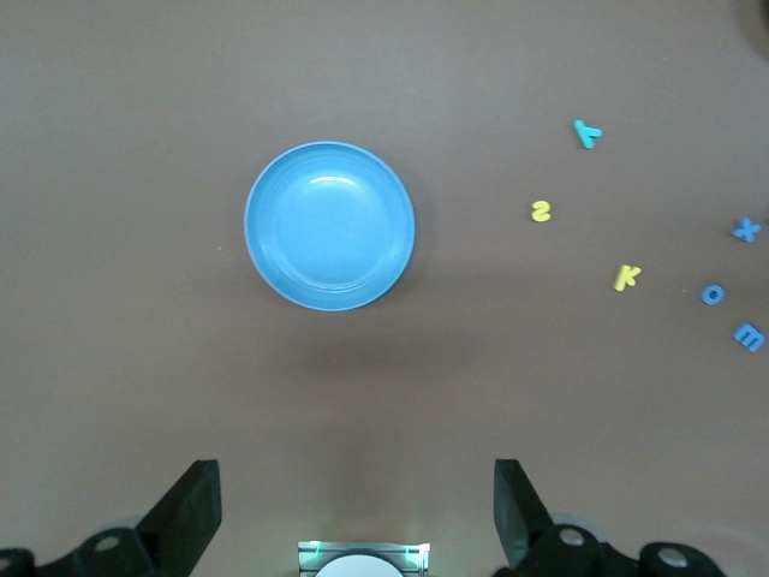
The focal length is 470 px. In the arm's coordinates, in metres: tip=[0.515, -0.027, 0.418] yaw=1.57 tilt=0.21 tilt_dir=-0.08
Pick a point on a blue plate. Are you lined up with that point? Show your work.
Blue plate: pixel (331, 226)
Where the gripper would land: (384, 245)
Error right in the picture ≈ -0.064 m
Error up in the picture ≈ 0.025 m
Picture right, in the arm's axes = (cos(yaw), sin(yaw)) = (cos(1.57), sin(1.57)) = (0.001, 1.000)
Picture up, in the arm's axes = (-sin(yaw), cos(yaw)) = (-1.000, 0.001)
Move = error right × picture right + error up × picture up = -0.064 × (0.001, 1.000) + 0.025 × (-1.000, 0.001) = (-0.025, -0.064) m
New position = tip + move = (0.515, -0.027) + (-0.025, -0.064) = (0.490, -0.091) m
Length of the move = √((-0.025)² + (-0.064)²) = 0.069 m
Lined up (within 0.02 m)? 0.069 ≥ 0.02, so no
